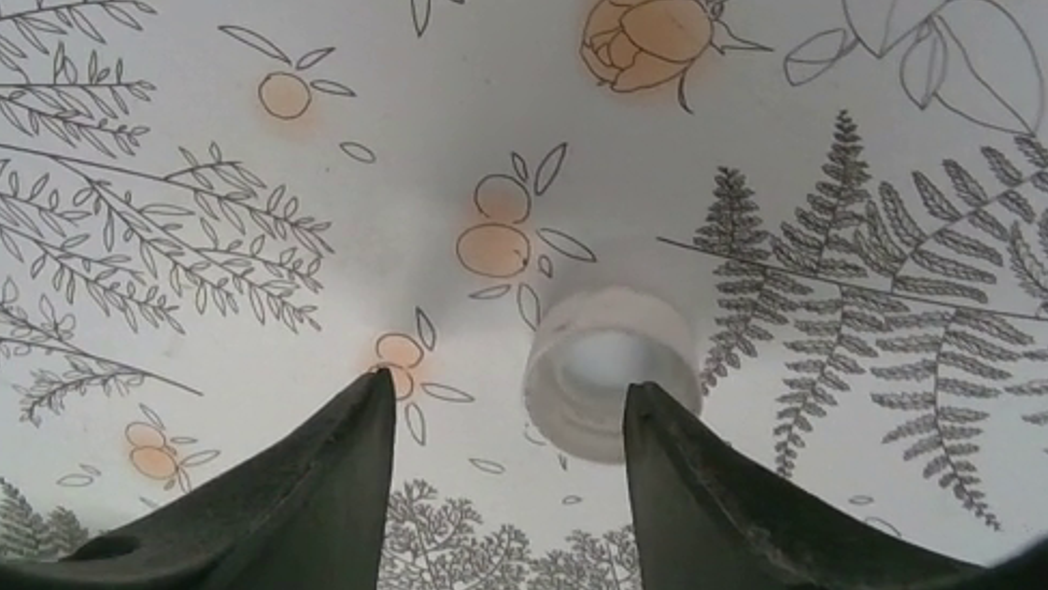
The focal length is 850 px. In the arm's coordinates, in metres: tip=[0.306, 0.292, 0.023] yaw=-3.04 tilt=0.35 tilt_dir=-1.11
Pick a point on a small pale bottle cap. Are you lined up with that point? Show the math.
Small pale bottle cap: pixel (610, 369)
Spot straight below the gripper: (517, 356)
Offset right in the image ≈ 0.018 m
Offset up in the image ≈ -0.001 m
Image right, in the arm's axes = (cos(yaw), sin(yaw)) = (cos(-3.04), sin(-3.04)) = (-0.995, -0.101)
Image up, in the arm's axes = (-sin(yaw), cos(yaw)) = (0.101, -0.995)
Move = offset right · image right + offset up · image up = 0.018 · (-0.995, -0.101) + (-0.001) · (0.101, -0.995) = (-0.018, -0.001) m
Goal = tip + move = (0.306, 0.292) + (-0.018, -0.001) = (0.288, 0.291) m
Distance to move = √((-0.018)² + (-0.001)²) = 0.018 m
Lined up (within 0.02 m)? 0.018 < 0.02, so yes
